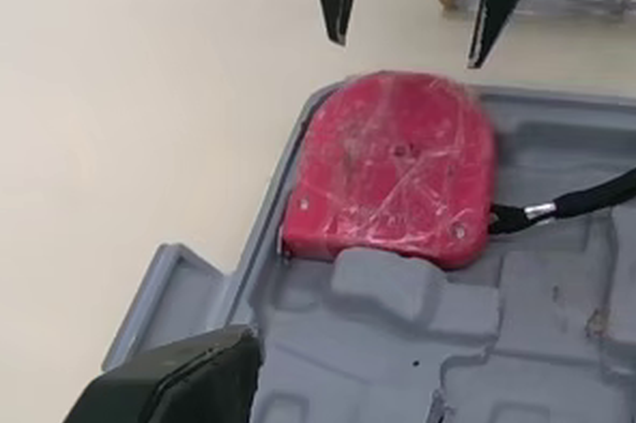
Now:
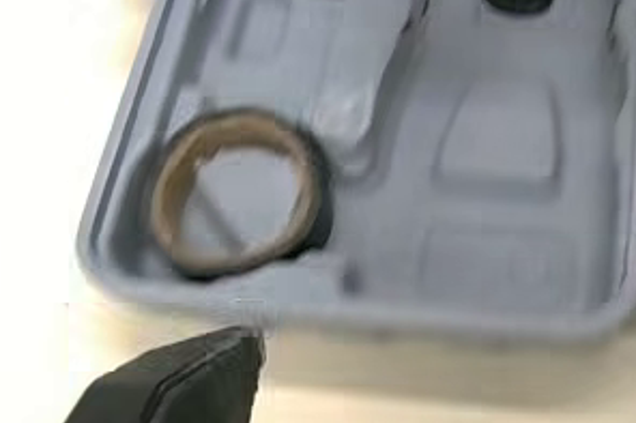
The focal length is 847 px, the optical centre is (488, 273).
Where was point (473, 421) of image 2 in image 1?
out of view
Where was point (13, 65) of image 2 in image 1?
out of view
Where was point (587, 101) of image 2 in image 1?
out of view
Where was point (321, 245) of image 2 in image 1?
out of view
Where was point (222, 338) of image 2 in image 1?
on the gripper
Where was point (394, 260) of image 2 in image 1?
out of view
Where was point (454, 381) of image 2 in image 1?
out of view
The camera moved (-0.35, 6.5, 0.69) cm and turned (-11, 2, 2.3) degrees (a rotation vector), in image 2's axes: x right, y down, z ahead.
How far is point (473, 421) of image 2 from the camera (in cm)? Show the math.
Same point in image 1: out of view, so can't triangulate
Depth by eye ~ 17.6 cm
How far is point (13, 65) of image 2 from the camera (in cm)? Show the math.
Same point in image 1: out of view, so can't triangulate
Depth by eye ~ 22.4 cm
